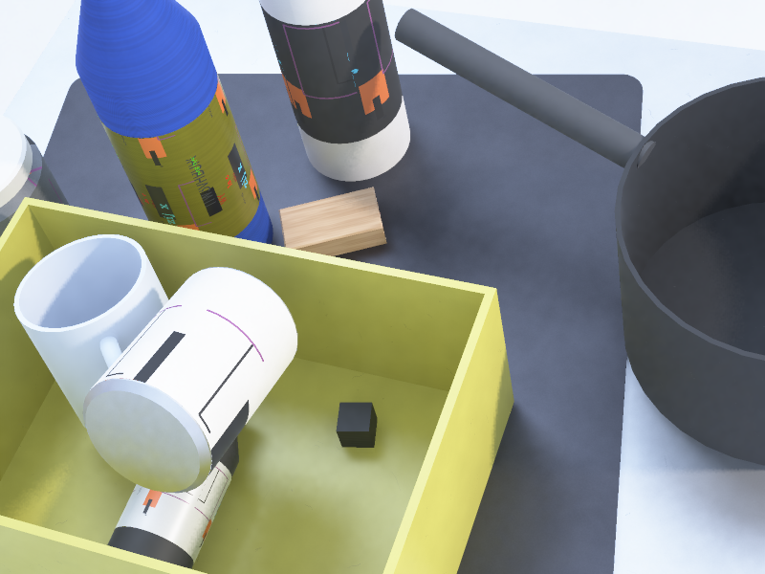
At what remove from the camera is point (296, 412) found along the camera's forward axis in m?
0.85

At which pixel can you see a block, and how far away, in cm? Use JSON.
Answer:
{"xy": [334, 224], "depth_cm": 90.9}

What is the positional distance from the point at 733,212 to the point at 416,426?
0.25 m

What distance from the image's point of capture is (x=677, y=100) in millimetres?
951

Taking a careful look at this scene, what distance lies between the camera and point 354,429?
811 mm

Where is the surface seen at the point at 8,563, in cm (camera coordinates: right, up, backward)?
(-20.8, -15.4, -75.6)

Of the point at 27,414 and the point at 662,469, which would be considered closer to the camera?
the point at 662,469

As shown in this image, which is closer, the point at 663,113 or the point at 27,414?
the point at 27,414

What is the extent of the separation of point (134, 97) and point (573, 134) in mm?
255

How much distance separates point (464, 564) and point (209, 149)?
0.949 feet

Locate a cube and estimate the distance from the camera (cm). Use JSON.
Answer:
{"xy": [357, 425], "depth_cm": 81.2}

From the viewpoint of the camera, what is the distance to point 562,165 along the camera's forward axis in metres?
0.93

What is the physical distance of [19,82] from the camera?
88.62 inches

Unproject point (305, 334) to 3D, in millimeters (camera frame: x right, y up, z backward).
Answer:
(-48, -29, -841)

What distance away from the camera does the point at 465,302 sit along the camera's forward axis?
748 millimetres

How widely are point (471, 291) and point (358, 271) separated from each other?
67 millimetres

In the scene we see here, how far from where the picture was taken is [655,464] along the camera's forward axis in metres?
0.79

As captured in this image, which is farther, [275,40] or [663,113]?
[663,113]

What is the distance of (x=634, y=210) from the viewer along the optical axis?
0.81 meters
